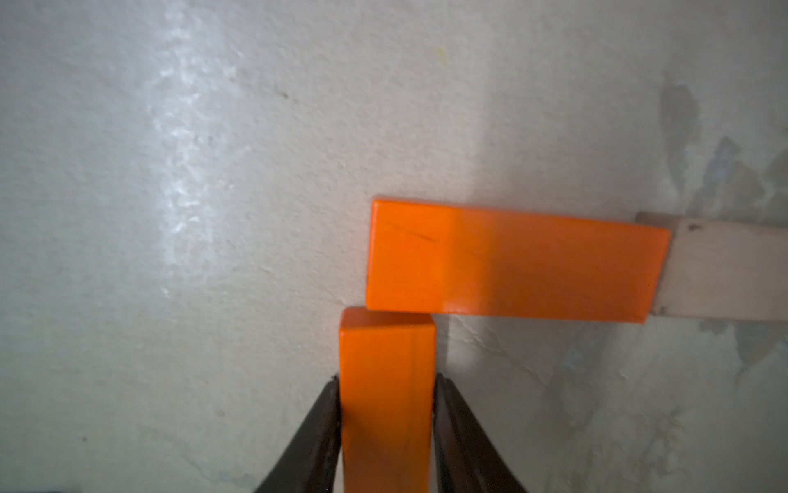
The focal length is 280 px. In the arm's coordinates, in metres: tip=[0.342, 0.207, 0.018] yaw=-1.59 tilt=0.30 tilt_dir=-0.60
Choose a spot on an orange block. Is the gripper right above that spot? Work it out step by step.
Orange block: pixel (472, 261)
Spot straight below the gripper: (391, 402)
Offset right in the picture ~ 0.021 m
Offset up in the picture ~ 0.049 m
Picture right, in the arm's axes = (cos(yaw), sin(yaw)) = (cos(-1.59), sin(-1.59)) = (-0.019, -1.000)
Picture up, in the arm's axes = (-sin(yaw), cos(yaw)) = (1.000, -0.019)
Move = offset right * picture right + offset up * picture up = 0.021 * (-0.019, -1.000) + 0.049 * (1.000, -0.019) = (0.049, -0.022) m
Target = tip + move = (0.342, 0.207) + (0.049, -0.022) = (0.391, 0.185) m
Distance to move = sqrt(0.049**2 + (-0.022)**2) = 0.054 m
Lined up (within 0.02 m)? 0.054 >= 0.02, so no
